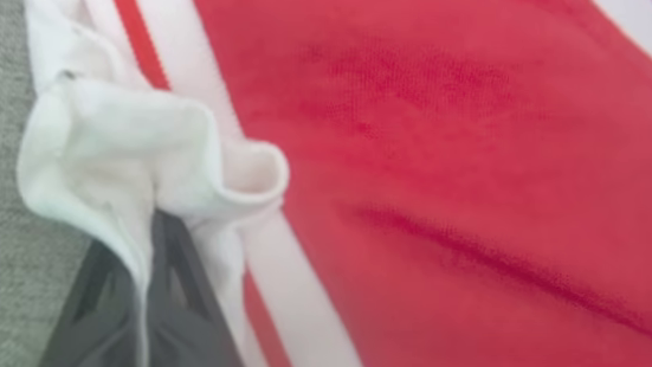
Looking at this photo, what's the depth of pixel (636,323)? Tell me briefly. 12.0 cm, roughly.
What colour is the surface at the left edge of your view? It is grey.
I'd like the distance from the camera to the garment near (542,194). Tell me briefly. Roughly 11.6 cm from the viewpoint.
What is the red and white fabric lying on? It is lying on a grey surface.
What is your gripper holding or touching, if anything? My gripper is pinching a bunched-up white part of the fabric.
